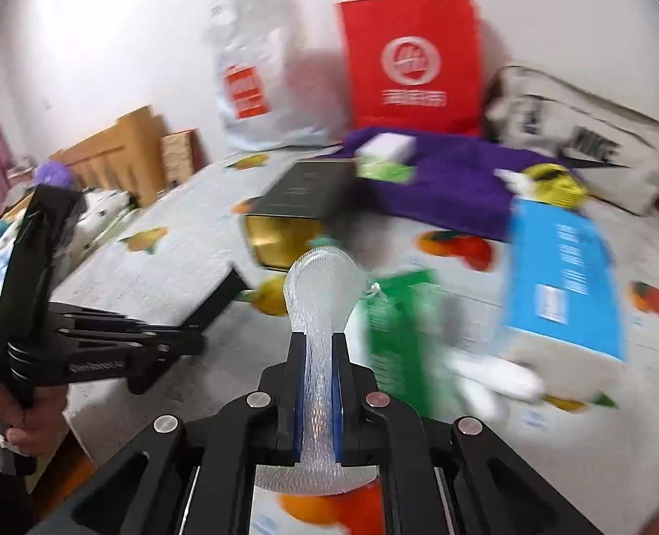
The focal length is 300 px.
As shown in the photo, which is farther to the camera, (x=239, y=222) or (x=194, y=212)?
(x=194, y=212)

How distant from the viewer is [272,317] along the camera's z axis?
0.775ft

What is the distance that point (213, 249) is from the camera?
0.320 m

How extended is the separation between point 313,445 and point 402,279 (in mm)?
140

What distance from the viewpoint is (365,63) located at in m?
0.418

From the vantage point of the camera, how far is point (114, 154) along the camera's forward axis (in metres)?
0.884

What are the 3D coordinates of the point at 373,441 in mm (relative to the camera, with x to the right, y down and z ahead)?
(11, 43, 65)

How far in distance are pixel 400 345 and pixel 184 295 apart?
8.17 inches

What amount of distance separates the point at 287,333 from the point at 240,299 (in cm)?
6.1

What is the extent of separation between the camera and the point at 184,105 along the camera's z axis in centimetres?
74.5

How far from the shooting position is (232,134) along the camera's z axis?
552 mm

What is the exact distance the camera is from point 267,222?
24.5 centimetres

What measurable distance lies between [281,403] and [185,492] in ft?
0.121

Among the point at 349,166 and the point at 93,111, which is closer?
the point at 349,166

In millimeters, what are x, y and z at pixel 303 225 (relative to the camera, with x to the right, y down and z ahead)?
(-21, -33, 234)

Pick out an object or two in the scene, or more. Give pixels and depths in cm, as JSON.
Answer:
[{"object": "box", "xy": [306, 192], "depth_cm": 25.9}, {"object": "white fluffy cloth", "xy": [319, 285], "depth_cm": 13.5}]

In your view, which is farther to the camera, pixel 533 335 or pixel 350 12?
pixel 350 12

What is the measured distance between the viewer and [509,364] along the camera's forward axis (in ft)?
0.470
